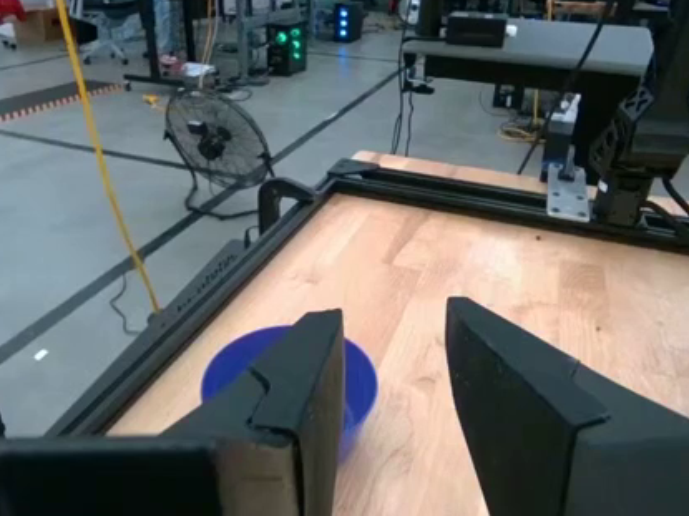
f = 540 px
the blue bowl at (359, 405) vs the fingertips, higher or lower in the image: lower
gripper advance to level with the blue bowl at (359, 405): 0.217 m
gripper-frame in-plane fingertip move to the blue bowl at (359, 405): 0.003 m to the right, 0.196 m down
